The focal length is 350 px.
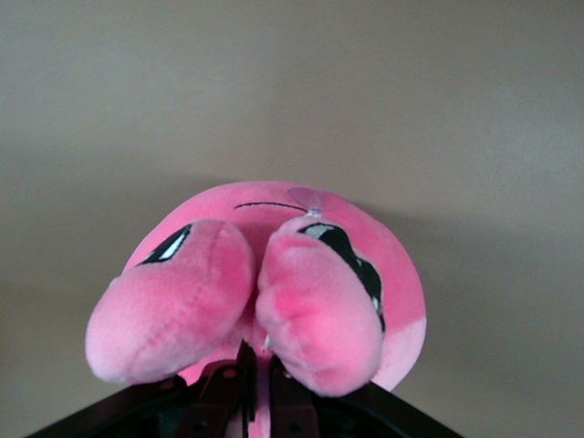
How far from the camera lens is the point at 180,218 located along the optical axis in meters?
0.195

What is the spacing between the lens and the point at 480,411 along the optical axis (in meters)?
0.313

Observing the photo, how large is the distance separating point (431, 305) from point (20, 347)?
363 millimetres

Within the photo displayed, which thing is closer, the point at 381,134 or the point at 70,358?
the point at 381,134

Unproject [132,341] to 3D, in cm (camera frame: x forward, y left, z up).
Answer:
(10.9, 5.0, -3.8)

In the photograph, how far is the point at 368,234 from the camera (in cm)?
20.5

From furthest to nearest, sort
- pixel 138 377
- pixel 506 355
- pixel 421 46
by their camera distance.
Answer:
pixel 506 355 → pixel 421 46 → pixel 138 377

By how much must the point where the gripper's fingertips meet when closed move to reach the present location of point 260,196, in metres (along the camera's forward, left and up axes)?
(0.040, 0.009, 0.073)

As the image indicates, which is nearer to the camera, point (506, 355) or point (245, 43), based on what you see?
point (245, 43)

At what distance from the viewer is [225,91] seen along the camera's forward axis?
0.266 metres

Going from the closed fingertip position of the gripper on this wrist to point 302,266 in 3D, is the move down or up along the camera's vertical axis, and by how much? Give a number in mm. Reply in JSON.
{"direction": "up", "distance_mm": 43}

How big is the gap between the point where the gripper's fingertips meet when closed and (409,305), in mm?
84

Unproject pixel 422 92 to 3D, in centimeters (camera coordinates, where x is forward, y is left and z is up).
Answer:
(26.2, -9.6, 9.5)

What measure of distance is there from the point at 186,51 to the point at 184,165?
8.4 cm

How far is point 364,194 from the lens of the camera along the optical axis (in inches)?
10.97

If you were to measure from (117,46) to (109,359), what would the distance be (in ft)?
0.798

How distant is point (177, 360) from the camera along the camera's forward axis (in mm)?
115

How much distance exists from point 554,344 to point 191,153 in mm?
343

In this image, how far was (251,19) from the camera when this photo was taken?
10.06 inches

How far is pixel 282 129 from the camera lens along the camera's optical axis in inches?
10.64

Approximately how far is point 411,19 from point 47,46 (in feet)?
0.886

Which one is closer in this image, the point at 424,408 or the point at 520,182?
the point at 520,182

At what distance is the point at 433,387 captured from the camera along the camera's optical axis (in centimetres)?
31.0

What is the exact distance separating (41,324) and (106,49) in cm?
24.0

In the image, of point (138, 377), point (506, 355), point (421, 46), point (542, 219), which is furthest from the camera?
point (506, 355)

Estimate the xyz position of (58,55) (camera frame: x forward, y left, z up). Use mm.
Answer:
(264, 178, 125)

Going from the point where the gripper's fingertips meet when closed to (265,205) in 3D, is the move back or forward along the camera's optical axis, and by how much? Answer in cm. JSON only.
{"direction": "forward", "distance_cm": 2.6}
